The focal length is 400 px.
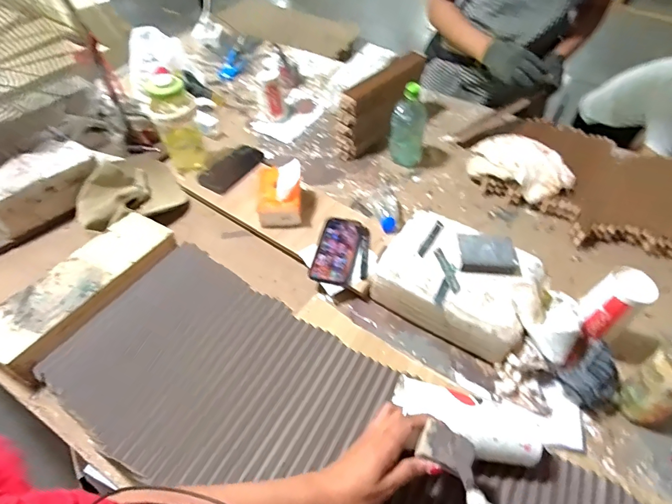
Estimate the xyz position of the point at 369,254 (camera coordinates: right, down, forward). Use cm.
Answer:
(6.7, 0.6, 82.0)

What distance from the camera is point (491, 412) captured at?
49.1 centimetres

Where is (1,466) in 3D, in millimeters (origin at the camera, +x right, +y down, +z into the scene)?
(-213, 137, 258)

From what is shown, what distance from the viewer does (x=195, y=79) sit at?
4.048ft

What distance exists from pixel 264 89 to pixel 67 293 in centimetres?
70.7

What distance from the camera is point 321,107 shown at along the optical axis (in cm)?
121.0

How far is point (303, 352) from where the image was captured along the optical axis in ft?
2.010

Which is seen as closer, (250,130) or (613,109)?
(250,130)

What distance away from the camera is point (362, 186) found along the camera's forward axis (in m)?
1.038

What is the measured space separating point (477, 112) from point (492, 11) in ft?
0.869

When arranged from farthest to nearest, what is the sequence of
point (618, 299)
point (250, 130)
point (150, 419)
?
point (250, 130), point (618, 299), point (150, 419)

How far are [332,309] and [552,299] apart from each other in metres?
0.384

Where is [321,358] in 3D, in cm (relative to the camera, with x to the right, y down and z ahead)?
(-2.2, 16.0, 60.6)

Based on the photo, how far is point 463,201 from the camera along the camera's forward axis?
3.255 ft

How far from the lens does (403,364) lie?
707 millimetres

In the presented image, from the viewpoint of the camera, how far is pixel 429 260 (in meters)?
0.739

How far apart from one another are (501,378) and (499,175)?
1.580 ft

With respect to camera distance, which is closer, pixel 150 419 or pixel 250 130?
pixel 150 419

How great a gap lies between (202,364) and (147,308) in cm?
14.1

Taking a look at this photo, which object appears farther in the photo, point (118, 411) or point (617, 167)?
point (617, 167)

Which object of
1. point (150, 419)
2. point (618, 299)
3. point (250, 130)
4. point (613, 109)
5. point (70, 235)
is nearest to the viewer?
point (150, 419)

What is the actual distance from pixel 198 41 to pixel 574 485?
1582mm

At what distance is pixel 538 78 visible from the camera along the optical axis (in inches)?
40.08
